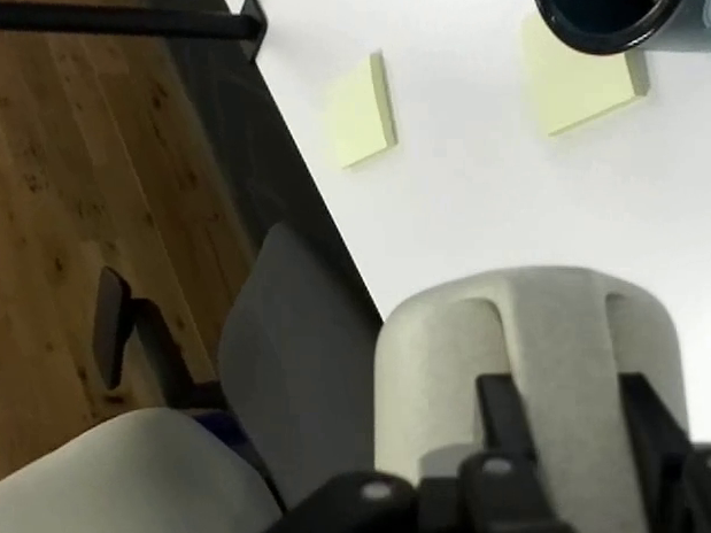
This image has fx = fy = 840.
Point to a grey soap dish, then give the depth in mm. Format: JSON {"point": null, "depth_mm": null}
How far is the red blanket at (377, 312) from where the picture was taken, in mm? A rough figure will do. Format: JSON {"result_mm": null}
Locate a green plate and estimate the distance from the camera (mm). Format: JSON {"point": null, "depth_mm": null}
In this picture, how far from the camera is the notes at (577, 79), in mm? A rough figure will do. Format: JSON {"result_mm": 520}
